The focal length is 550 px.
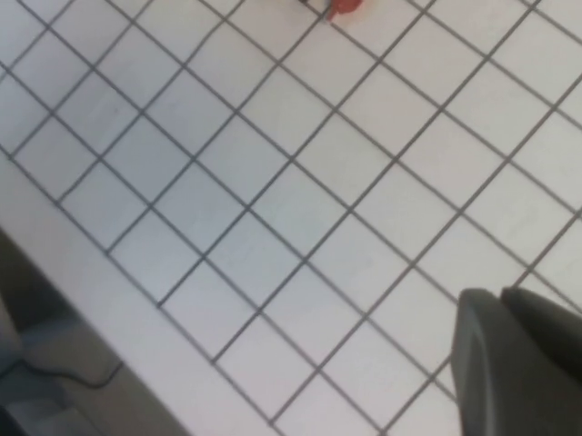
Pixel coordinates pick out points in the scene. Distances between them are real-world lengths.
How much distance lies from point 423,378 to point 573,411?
0.244 metres

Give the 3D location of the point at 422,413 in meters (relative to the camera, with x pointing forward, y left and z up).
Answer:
(0.300, -0.075, -0.103)

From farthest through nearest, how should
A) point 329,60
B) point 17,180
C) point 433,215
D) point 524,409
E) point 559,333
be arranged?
point 17,180 > point 329,60 > point 433,215 > point 559,333 > point 524,409

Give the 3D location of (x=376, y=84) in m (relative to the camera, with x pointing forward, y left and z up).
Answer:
(0.334, -0.056, 0.085)

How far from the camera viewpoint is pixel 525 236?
1.006ft

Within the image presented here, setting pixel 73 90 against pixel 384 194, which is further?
pixel 73 90

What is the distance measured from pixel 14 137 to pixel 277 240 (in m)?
0.192

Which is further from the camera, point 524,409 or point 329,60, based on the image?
point 329,60

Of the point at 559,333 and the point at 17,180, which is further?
the point at 17,180

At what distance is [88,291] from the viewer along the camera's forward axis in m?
0.343

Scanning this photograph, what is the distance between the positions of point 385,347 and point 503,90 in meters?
0.164

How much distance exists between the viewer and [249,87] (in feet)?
1.136

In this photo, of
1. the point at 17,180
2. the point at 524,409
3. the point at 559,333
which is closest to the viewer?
the point at 524,409

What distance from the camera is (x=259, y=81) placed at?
34.5 centimetres

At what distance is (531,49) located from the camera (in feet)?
1.059

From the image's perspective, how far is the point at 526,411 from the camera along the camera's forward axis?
7.0 cm

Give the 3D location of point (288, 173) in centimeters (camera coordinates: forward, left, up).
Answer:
(33.3, -0.3, 3.1)

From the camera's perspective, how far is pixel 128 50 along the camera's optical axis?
364mm

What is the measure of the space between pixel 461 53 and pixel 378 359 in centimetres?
18.6

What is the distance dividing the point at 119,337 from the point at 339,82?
205 mm

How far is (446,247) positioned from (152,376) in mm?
187

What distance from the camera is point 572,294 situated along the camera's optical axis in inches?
11.72

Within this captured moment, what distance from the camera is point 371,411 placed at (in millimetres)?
304
